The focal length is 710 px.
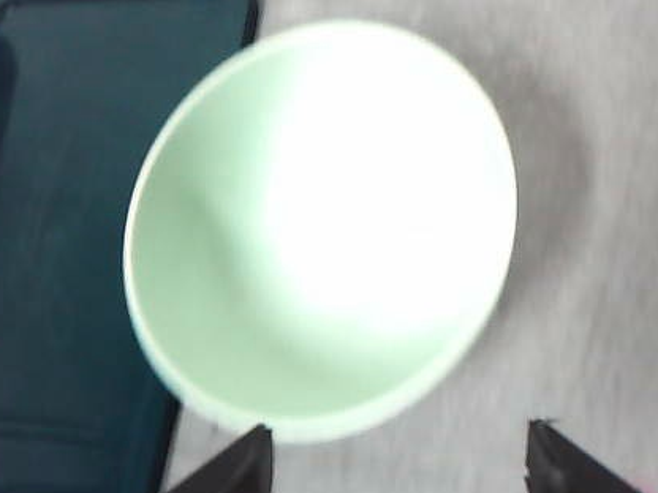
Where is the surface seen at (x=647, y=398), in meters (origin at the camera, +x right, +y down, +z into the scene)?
(0.106, 0.051, 0.229)

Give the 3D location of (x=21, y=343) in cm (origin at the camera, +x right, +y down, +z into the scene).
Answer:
(-13.3, 4.3, 32.5)

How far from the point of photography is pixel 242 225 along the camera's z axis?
30.0cm

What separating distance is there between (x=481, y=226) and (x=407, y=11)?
110 millimetres

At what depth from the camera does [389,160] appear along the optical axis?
292 mm

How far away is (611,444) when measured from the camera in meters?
0.229

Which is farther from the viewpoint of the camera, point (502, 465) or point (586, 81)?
point (586, 81)

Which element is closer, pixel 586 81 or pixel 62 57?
pixel 586 81

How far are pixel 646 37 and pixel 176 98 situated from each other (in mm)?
201

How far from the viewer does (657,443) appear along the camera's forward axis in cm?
22.4

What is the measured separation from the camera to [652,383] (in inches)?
9.05

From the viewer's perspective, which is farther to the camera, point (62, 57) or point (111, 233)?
point (62, 57)

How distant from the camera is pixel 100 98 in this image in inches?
13.85

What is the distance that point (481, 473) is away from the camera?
242mm

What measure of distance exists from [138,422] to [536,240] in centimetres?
17.2

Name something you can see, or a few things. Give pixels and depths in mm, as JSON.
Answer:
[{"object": "bowl", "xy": [321, 229], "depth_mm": 295}, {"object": "tray", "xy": [37, 247], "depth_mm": 338}]

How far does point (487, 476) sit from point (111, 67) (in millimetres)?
254

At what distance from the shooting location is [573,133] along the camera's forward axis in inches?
10.46
